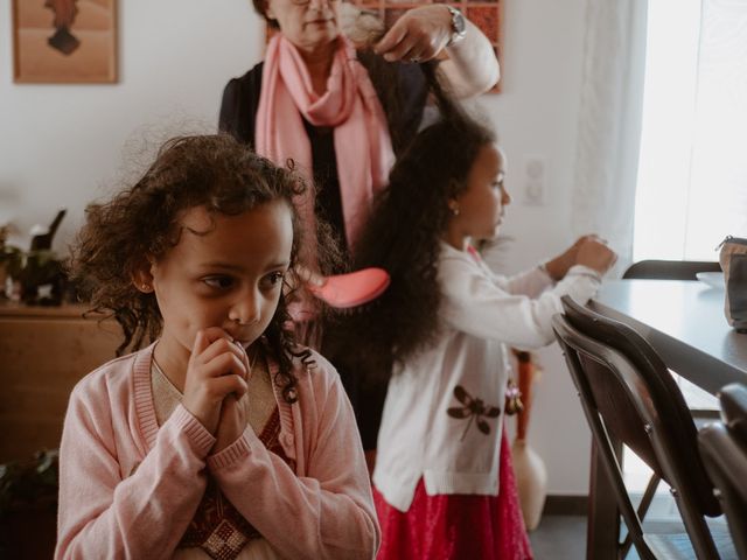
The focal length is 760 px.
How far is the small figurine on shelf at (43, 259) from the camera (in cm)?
236.3
